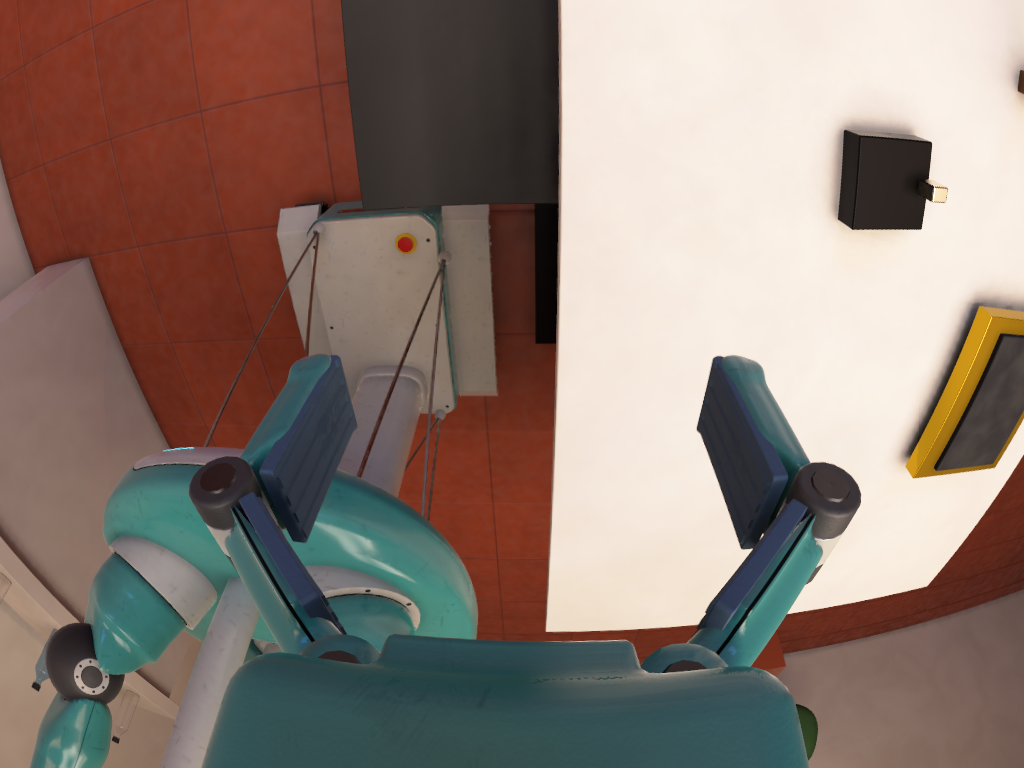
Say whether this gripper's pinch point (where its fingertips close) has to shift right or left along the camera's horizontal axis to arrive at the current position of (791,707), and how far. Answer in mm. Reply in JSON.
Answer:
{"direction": "right", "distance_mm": 29}

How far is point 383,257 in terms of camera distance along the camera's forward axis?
1.065 m

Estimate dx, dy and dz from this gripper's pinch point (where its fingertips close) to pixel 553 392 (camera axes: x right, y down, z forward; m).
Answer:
(0.119, 0.023, 1.396)

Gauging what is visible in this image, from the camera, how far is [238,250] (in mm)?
1281

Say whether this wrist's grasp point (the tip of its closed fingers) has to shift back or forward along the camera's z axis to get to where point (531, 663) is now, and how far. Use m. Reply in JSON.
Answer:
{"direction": "back", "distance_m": 0.080}

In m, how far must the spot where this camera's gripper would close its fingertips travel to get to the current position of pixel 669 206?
0.355

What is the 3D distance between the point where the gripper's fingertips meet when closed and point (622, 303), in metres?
0.370

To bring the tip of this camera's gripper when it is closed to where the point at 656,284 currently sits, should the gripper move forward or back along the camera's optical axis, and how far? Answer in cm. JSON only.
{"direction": "forward", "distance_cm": 33.3}

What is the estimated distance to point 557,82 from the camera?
24.28 inches

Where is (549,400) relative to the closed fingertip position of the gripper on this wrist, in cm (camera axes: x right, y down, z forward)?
(10.9, 4.8, 141.4)

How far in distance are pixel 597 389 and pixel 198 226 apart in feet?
4.189

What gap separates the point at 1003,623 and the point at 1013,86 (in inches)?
176.54

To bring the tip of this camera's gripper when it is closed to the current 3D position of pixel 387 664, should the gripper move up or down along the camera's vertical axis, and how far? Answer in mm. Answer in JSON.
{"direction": "down", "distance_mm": 32}

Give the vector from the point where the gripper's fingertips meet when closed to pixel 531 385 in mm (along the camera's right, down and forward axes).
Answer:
(54, 3, 1383)

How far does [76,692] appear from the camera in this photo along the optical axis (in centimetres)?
37.0

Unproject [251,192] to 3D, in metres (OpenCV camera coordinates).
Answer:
(-0.685, -0.503, 1.183)

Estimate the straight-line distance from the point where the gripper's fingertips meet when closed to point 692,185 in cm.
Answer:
36.0

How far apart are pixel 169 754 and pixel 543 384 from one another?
1304mm

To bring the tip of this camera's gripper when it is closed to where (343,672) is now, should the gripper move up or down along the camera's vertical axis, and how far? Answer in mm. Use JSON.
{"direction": "down", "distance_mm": 32}

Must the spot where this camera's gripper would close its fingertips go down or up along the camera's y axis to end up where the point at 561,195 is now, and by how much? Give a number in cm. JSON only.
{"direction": "up", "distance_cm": 16.4}
